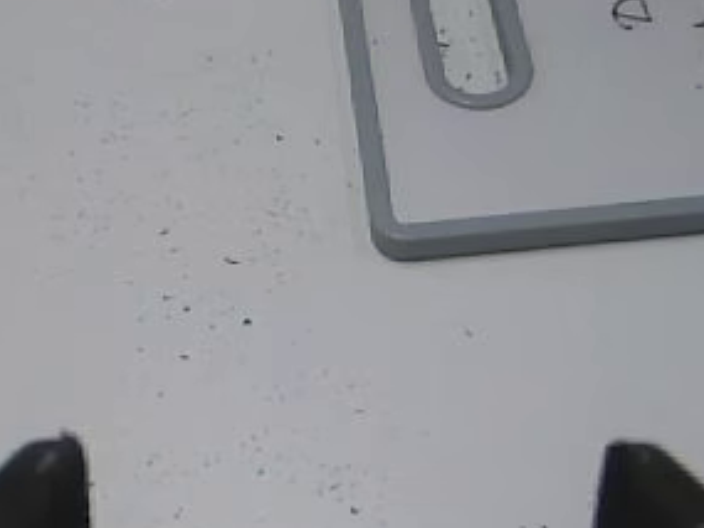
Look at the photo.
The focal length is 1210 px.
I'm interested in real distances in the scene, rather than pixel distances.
- Distance, the point at (x=416, y=80) to the point at (x=460, y=511)?
- 168 mm.
- Work out how far the point at (x=193, y=492) is from the point at (x=534, y=366).
- 284 mm.
- Nearer to camera: the point at (x=416, y=80), or the point at (x=534, y=366)?
- The point at (x=534, y=366).
- quick check: the point at (x=633, y=391) or the point at (x=431, y=87) closer to cam?
- The point at (x=633, y=391).
- Quick one: depth of the point at (x=460, y=511)?
- 350 mm.
- Can you tell me which is farther away, the point at (x=193, y=492) or the point at (x=384, y=479)?
- The point at (x=384, y=479).
- For the log: distance between the point at (x=431, y=87) and the point at (x=633, y=391)?
- 136 mm.
